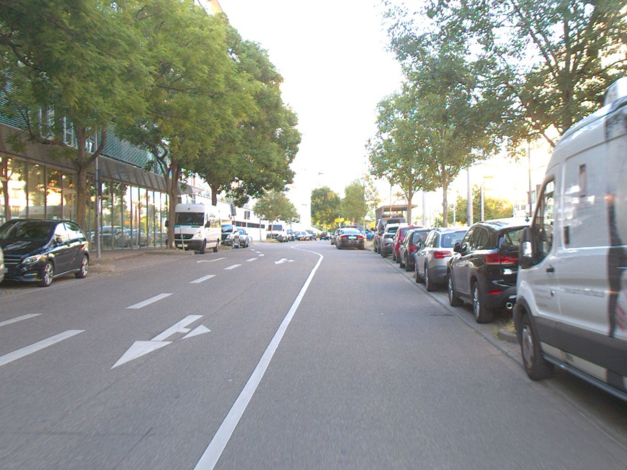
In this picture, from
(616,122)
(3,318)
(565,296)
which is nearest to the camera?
(616,122)

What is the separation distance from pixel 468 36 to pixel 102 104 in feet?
30.0

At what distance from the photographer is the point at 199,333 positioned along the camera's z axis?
11.2 metres

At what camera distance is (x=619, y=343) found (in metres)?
5.40

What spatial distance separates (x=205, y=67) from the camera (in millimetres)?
21068

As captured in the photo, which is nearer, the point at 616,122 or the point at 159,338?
the point at 616,122

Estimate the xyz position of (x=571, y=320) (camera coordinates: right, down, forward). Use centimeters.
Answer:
(223, 71, 653)

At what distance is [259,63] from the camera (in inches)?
1427

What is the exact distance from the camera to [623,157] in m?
5.22

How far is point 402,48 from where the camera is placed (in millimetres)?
11701

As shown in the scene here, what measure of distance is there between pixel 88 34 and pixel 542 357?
918cm

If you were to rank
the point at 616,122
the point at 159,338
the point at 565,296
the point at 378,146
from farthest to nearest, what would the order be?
the point at 378,146 → the point at 159,338 → the point at 565,296 → the point at 616,122

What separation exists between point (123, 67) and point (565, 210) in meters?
9.73

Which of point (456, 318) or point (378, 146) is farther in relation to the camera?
point (378, 146)

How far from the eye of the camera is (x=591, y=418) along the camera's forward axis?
6327 millimetres

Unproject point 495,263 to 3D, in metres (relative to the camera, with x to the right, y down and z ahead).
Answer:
(2.82, 0.42, 11.80)

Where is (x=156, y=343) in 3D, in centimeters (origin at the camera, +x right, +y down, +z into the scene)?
(-206, 136, 1015)

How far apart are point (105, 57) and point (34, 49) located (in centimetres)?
221

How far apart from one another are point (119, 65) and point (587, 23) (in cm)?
829

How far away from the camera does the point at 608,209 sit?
5550 mm

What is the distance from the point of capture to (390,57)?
39.4 ft

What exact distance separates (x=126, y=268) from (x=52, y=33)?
1290cm

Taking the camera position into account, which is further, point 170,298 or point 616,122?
point 170,298
